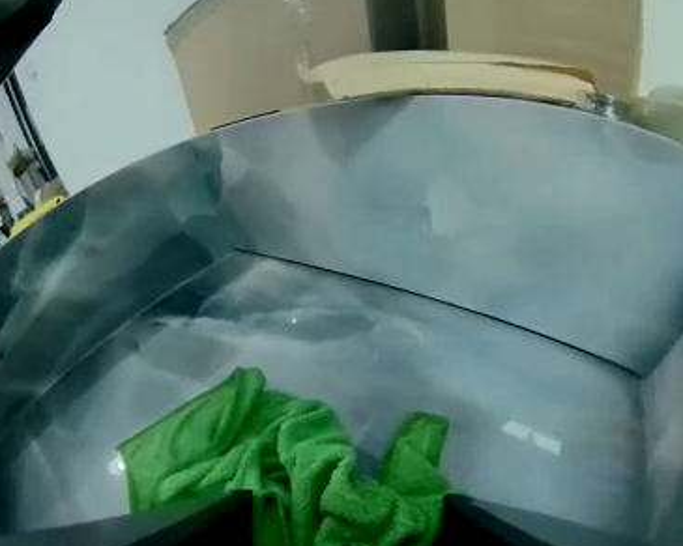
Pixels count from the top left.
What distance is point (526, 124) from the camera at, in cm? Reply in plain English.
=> The camera sees point (526, 124) at a depth of 11.7 centimeters.
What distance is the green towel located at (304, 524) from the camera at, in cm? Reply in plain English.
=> The camera sees the green towel located at (304, 524) at a depth of 6.5 centimeters.
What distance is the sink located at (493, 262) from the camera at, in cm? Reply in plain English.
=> The camera sees the sink located at (493, 262) at a depth of 16.0 centimeters.
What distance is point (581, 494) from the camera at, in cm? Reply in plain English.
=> The camera sees point (581, 494) at a depth of 7.8 centimeters.
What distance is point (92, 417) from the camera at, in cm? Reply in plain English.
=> The camera sees point (92, 417) at a depth of 14.5 centimeters.
